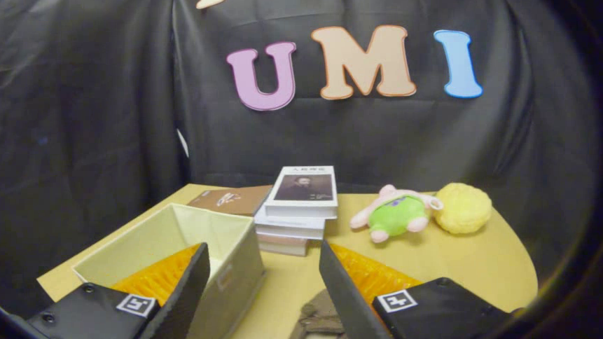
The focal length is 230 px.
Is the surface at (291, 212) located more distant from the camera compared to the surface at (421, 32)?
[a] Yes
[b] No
[b] No

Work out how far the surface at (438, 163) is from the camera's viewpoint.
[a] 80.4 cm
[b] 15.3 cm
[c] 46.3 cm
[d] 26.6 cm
[a] 80.4 cm

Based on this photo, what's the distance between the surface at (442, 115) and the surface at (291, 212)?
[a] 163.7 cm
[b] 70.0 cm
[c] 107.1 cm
[b] 70.0 cm

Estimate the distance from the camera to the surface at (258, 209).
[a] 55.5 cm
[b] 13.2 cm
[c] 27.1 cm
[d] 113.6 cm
[a] 55.5 cm

